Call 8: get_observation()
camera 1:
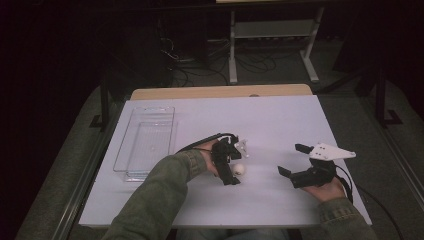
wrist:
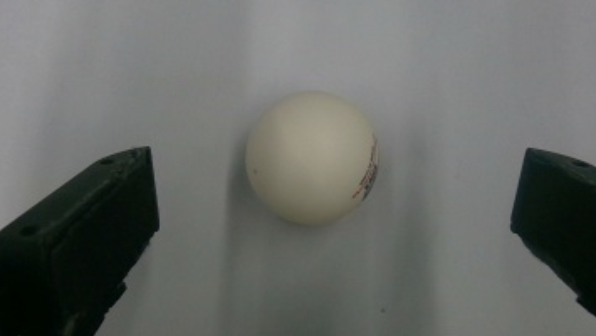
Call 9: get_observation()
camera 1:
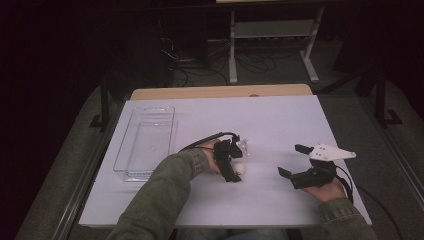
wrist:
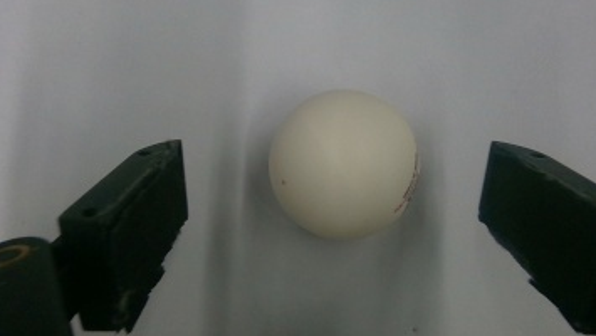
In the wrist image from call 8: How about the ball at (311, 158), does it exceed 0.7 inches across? Yes.
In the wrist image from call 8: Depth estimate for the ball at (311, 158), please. Approx. 3.8 inches.
